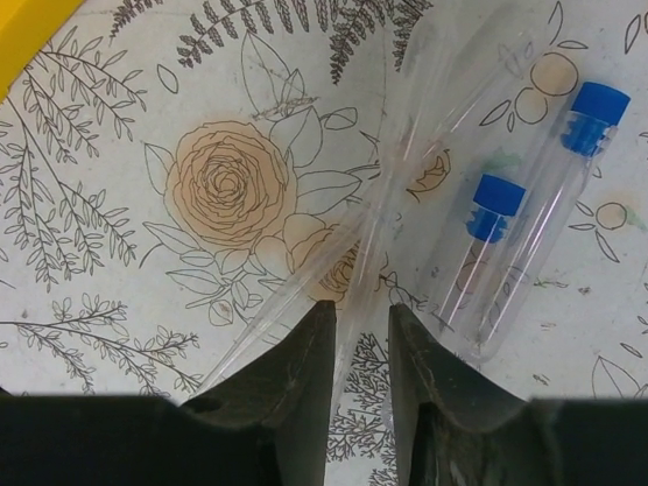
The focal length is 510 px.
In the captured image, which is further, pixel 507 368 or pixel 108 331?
pixel 108 331

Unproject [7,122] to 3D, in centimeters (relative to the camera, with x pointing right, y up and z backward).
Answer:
(-9.8, 3.7, -16.5)

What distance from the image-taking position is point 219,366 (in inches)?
6.74

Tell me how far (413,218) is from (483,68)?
4.6cm

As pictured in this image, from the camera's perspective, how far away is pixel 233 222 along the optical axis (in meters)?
0.159

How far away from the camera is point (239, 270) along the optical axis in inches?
6.38

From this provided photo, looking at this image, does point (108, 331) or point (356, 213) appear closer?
point (356, 213)

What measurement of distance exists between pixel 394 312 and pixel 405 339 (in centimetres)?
2.3

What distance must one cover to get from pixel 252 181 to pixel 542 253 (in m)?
0.089

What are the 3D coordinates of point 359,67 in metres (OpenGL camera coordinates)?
(0.010, 0.049, -0.142)

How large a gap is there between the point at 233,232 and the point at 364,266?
4.2 centimetres

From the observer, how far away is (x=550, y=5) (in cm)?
12.9

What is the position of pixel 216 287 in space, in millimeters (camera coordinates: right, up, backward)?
(-34, -14, -165)

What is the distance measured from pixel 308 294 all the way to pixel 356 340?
21 millimetres

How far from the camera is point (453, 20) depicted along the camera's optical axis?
0.134 meters

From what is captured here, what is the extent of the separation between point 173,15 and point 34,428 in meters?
0.140

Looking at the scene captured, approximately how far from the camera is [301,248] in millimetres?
157

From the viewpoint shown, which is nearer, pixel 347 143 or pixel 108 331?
pixel 347 143

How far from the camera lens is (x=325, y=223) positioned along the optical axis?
0.504ft

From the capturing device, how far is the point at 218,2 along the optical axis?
145mm

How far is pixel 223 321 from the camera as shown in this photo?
6.57 inches
